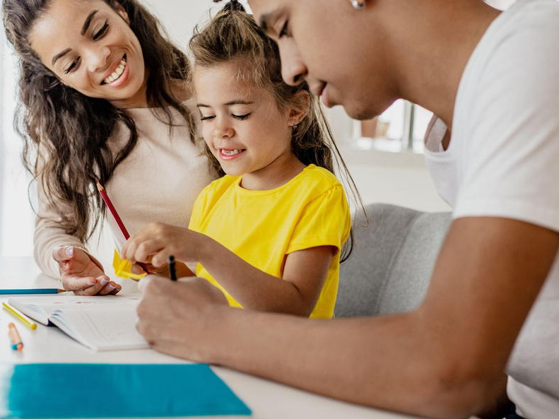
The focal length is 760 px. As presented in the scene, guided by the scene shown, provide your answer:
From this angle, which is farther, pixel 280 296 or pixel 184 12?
pixel 184 12

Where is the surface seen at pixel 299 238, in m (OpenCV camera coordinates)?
(0.03, 0.05, 1.26)

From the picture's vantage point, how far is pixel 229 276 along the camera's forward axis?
1.12 metres

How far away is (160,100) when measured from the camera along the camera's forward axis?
72.0 inches

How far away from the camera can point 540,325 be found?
0.80 m

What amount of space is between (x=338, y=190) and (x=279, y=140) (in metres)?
0.15

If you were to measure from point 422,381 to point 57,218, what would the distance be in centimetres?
133

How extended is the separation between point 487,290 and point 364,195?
11.1ft

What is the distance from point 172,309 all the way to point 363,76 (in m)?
0.35

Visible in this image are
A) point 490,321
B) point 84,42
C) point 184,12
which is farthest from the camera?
point 184,12

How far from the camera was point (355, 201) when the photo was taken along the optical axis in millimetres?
1477

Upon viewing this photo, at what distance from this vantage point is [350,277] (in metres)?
1.90

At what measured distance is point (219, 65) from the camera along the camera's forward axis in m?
1.36

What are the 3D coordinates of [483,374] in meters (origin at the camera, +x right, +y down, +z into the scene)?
(0.17, 0.14, 0.66)

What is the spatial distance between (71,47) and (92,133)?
225 mm

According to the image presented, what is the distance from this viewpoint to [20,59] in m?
1.83

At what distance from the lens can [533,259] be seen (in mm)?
647

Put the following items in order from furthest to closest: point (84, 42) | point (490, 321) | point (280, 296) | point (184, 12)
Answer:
point (184, 12) > point (84, 42) > point (280, 296) > point (490, 321)

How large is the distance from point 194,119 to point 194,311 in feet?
3.48

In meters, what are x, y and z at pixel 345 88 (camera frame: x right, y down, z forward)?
(0.08, -0.14, 0.91)

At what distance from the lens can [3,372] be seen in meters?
0.70

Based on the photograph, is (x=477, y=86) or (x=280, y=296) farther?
(x=280, y=296)

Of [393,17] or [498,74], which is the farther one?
[393,17]
